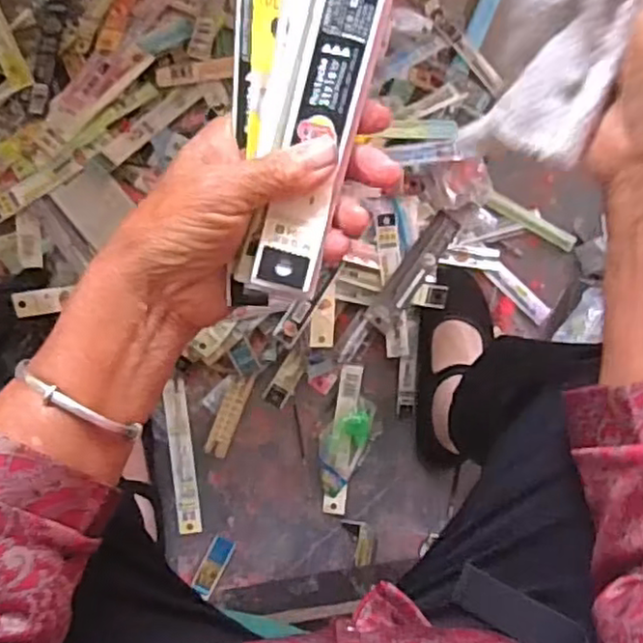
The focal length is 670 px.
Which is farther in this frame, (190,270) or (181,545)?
(181,545)

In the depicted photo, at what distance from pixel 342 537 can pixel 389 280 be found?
307 mm

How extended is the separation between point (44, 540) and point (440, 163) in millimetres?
654

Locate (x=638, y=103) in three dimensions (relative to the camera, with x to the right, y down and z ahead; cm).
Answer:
(12.6, -8.2, 27.8)

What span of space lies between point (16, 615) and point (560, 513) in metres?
0.30

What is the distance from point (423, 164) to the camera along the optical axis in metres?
0.81

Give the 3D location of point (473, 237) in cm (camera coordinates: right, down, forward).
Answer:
(18.5, -9.2, 82.8)

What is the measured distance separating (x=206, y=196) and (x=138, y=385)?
9.2cm

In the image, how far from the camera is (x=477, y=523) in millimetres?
428

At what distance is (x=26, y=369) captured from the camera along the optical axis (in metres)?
0.30

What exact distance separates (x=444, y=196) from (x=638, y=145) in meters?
0.54

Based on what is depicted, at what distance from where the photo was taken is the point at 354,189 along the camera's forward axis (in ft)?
2.57

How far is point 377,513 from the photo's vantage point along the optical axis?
78.3cm

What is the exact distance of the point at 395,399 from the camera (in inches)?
31.35

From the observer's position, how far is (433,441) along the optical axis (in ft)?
2.40

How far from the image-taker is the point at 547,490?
39.4 centimetres

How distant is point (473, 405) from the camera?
65.8 centimetres

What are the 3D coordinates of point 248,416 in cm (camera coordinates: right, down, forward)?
(-8.6, 12.0, 77.7)

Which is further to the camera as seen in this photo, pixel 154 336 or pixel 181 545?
pixel 181 545

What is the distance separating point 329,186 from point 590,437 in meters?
0.18
